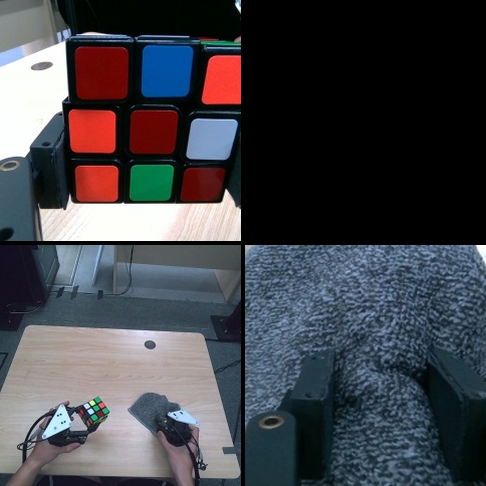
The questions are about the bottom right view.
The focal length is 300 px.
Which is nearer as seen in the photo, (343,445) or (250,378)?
(343,445)

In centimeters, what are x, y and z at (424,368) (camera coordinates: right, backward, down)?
(2.0, -9.9, 0.1)

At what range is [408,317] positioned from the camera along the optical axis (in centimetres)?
10.4

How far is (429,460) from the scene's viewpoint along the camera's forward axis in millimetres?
81

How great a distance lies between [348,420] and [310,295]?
0.067m

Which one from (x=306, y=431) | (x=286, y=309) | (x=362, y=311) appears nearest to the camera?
(x=306, y=431)

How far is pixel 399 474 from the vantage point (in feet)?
0.254

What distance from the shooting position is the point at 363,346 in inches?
3.93

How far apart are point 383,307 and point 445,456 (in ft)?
0.176

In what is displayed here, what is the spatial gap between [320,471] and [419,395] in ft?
0.124

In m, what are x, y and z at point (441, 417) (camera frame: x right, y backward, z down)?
(0.022, -0.086, 0.015)

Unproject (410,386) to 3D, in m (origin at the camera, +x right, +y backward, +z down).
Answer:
(0.014, -0.094, 0.007)

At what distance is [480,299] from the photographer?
118 mm

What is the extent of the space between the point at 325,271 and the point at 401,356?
6.8 cm

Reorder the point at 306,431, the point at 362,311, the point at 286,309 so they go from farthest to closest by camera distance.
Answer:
1. the point at 286,309
2. the point at 362,311
3. the point at 306,431

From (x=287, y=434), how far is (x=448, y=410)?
0.043 meters

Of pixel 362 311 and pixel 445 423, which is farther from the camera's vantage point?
pixel 362 311

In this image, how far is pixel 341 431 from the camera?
89mm

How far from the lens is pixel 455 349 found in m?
0.112

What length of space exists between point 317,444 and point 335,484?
0.045 feet

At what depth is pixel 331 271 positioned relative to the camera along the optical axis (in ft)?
0.448

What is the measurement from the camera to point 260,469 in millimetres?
53

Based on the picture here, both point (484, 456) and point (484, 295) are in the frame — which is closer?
point (484, 456)
